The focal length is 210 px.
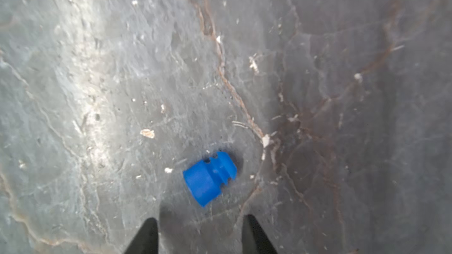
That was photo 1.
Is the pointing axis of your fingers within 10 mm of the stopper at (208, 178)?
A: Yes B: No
B

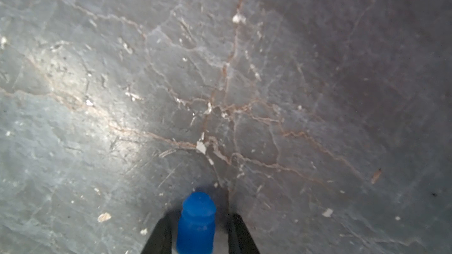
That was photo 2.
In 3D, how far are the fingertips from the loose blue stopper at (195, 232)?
8 mm

